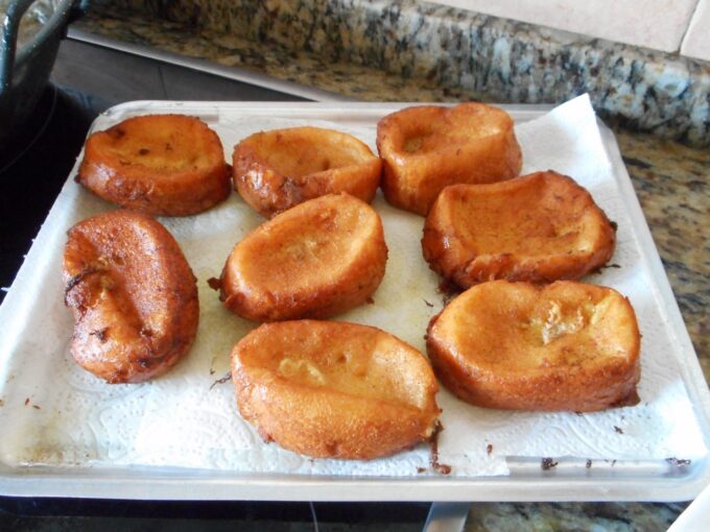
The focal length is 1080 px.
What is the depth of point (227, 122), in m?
0.64
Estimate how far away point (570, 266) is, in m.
0.54
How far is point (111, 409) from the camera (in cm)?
50.4
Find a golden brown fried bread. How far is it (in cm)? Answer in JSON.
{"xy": [538, 345], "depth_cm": 50.8}
